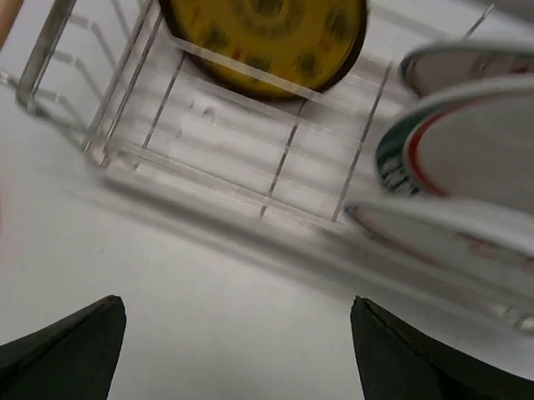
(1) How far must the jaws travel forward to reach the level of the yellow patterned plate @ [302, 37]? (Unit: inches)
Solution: ~9.5 inches
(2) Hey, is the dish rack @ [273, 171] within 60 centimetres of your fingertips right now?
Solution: yes
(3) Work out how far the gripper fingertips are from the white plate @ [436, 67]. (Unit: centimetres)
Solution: ~21.2 centimetres
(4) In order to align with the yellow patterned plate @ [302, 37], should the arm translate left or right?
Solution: right
